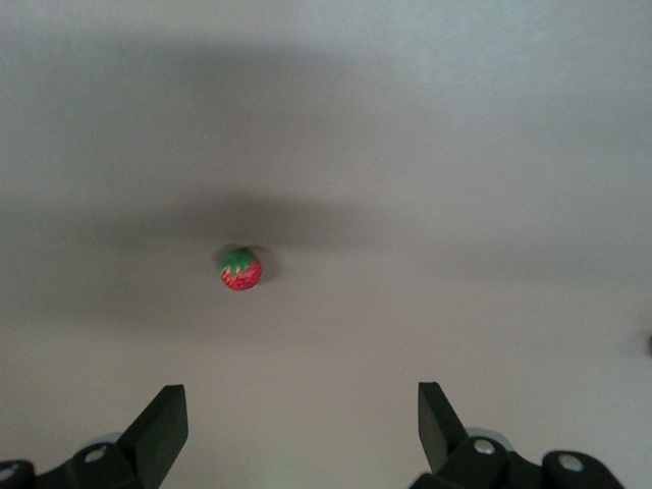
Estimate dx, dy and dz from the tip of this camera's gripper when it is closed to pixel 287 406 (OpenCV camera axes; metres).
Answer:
(-0.030, 0.101, 0.229)

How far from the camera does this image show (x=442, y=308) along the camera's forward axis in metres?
0.331

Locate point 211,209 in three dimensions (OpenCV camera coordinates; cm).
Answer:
(-8.8, -2.8, 29.6)

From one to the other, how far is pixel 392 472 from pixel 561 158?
14.37 inches

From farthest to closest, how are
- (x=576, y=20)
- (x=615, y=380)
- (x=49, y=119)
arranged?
(x=615, y=380) → (x=49, y=119) → (x=576, y=20)

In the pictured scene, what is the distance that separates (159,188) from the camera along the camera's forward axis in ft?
0.953

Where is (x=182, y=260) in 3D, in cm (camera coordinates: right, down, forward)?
(-11.8, 1.1, 31.8)

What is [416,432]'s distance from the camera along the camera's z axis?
40.4 centimetres

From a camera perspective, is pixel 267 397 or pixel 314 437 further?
pixel 314 437

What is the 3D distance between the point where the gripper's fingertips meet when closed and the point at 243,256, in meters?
0.159

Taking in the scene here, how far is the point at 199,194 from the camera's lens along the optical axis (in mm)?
291

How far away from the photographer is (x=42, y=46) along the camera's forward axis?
0.247 metres

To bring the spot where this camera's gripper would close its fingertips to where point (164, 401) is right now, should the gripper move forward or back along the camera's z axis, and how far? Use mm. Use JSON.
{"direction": "back", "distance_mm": 30}

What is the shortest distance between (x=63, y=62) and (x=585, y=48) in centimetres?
32.7

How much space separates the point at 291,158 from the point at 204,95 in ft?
0.230

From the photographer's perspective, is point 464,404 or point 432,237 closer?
point 432,237

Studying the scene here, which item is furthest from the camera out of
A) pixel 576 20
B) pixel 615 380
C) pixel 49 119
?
pixel 615 380

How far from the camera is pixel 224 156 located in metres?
0.278

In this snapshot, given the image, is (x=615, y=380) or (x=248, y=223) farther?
(x=615, y=380)

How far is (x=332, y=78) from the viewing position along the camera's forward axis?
9.90 inches

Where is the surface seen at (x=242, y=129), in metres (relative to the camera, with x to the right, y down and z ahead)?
(-0.058, -0.079, 0.268)

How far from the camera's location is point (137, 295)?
336 mm

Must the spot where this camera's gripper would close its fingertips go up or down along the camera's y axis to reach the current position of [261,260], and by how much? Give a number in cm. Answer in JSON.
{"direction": "up", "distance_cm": 4.8}

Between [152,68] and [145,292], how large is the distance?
18.0 centimetres

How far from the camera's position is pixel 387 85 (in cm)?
25.2

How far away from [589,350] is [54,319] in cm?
47.9

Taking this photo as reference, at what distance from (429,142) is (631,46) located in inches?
5.08
